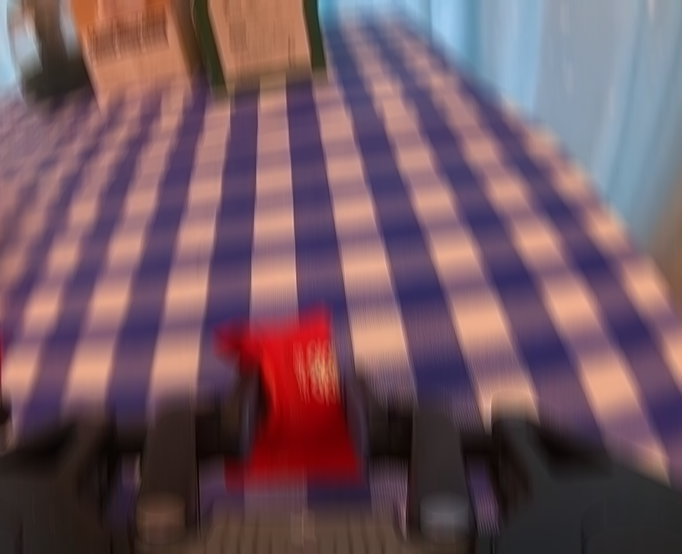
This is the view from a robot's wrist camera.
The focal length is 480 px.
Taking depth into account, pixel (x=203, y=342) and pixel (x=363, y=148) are 8.3 inches apart.
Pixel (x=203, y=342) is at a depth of 10.4 inches.
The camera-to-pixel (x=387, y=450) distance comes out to 3.7 inches.
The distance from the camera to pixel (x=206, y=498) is 7.8 inches.
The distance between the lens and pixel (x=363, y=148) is 15.2 inches.
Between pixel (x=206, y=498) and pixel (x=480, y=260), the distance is 8.0 inches.
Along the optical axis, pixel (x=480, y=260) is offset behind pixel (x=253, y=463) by 6.3 inches.
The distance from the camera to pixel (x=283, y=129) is 16.4 inches.
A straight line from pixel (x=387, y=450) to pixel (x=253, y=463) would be 2.0 inches long.
